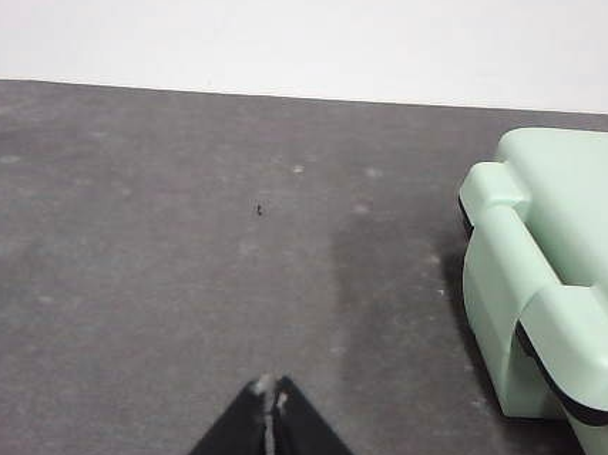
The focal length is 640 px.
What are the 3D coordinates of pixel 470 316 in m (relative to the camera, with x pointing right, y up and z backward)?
(0.087, -0.047, -0.344)

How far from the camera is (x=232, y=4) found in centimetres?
67.1

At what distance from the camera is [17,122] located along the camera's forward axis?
0.592 meters

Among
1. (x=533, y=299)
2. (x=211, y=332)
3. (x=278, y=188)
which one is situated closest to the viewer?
(x=533, y=299)

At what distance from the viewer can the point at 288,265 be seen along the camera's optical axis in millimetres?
406

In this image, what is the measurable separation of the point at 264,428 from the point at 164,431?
0.636 ft

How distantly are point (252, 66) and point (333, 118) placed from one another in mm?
114

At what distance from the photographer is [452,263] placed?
16.66 inches

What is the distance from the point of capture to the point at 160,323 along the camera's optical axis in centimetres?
34.4

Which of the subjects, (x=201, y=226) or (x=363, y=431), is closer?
(x=363, y=431)

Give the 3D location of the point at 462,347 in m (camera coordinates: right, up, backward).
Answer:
(0.084, -0.064, -0.348)

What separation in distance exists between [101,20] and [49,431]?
511mm

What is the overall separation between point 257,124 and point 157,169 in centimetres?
14.5

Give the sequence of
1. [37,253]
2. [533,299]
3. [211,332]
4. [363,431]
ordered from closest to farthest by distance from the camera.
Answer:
1. [533,299]
2. [363,431]
3. [211,332]
4. [37,253]

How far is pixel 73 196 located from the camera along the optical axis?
0.468 metres

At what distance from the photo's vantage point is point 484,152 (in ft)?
1.969

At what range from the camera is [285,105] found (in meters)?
0.688

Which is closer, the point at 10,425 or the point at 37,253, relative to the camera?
the point at 10,425

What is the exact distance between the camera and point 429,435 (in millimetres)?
290

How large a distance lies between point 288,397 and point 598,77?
0.710 meters

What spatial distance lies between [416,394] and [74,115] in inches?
17.93

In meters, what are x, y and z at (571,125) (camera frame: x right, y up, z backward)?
(0.274, 0.104, -0.687)

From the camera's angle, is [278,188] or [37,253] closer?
[37,253]
